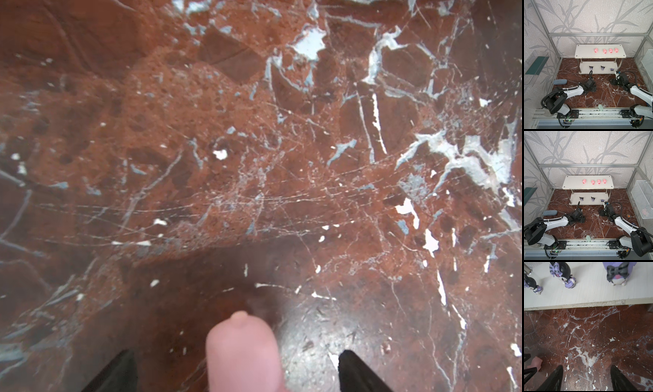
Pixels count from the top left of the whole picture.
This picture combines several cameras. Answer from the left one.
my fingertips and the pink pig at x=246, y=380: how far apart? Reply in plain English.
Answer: approx 5 mm
